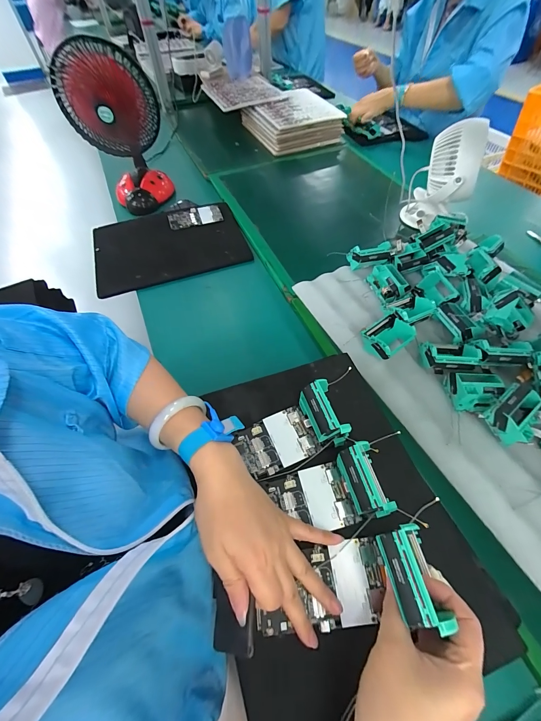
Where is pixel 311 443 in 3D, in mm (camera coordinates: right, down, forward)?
(50, 101, 362)

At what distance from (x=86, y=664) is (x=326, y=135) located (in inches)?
42.98

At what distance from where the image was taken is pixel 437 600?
0.779ft

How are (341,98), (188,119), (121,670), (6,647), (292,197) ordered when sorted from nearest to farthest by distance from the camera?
(6,647)
(121,670)
(292,197)
(188,119)
(341,98)

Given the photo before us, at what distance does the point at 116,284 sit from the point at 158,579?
0.520 m

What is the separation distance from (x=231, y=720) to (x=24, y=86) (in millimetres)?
2604

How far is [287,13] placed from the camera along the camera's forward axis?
84.9 cm

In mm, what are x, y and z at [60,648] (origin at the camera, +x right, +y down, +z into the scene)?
(-108, 148, 152)

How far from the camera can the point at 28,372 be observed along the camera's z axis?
235mm

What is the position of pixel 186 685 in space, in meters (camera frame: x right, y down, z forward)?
(-0.069, 0.269, 0.244)

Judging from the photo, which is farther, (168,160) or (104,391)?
(168,160)

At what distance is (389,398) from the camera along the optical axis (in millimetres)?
448

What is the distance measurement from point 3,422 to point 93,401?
0.349 ft

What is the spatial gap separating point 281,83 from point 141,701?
137.2 centimetres

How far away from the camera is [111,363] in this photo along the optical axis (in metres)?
0.328

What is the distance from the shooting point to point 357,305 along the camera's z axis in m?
0.543

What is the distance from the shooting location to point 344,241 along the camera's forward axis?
71.9 cm

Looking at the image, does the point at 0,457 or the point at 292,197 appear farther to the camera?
the point at 292,197

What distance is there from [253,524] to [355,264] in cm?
49.0

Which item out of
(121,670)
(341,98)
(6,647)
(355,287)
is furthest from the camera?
(341,98)

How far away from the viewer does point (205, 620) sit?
11.50 inches

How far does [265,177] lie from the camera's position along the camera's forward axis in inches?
30.49

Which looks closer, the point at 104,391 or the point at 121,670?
the point at 121,670
